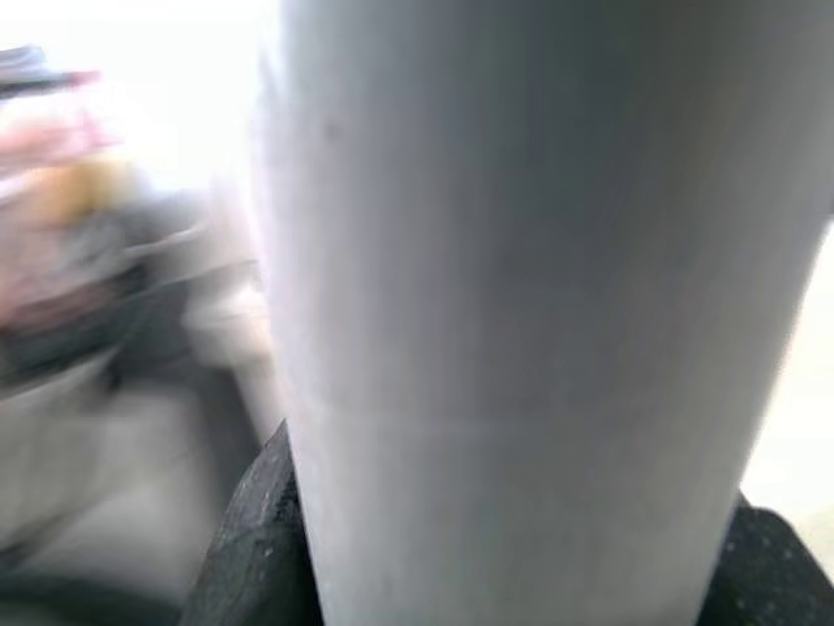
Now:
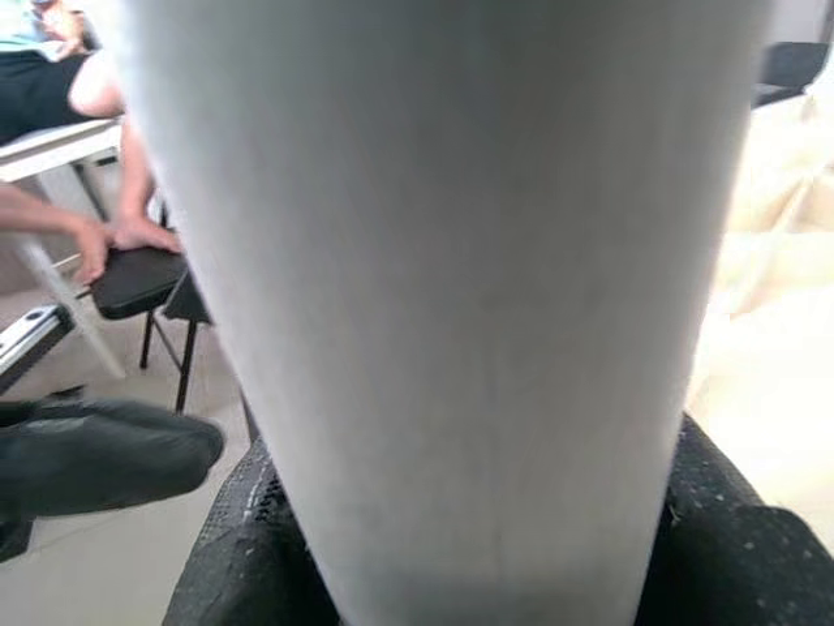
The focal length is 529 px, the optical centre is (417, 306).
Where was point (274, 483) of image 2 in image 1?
on the gripper
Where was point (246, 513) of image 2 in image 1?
on the gripper
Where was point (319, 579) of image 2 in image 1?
on the gripper
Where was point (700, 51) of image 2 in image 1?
out of view
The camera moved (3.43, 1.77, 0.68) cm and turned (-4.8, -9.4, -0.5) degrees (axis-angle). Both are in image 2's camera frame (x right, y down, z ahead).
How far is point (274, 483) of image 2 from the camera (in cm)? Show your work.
In image 1: it moves with the camera, so can't triangulate
Depth by eye ~ 6.7 cm
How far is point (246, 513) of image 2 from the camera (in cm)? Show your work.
In image 1: it moves with the camera, so can't triangulate
Depth by eye ~ 6.2 cm
